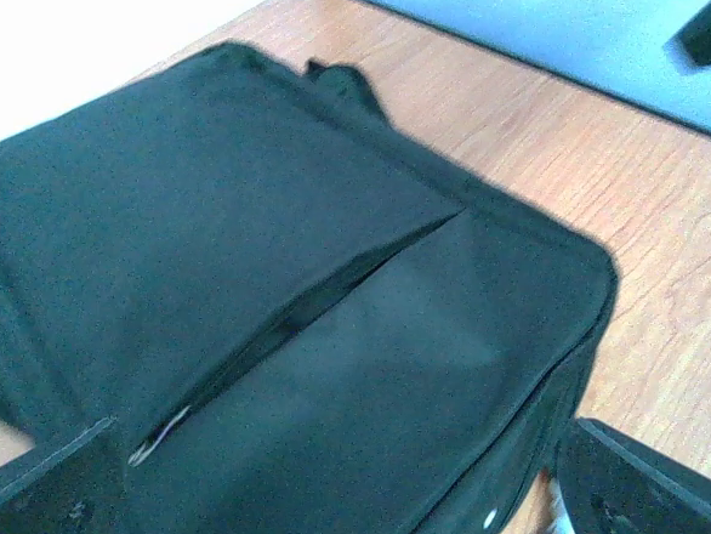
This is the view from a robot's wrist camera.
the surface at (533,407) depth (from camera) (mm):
222
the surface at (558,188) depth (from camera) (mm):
410
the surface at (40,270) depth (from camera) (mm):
277
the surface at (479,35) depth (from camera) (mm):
607
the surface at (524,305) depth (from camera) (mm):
255
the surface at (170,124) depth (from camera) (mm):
351
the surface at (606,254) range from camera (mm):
269
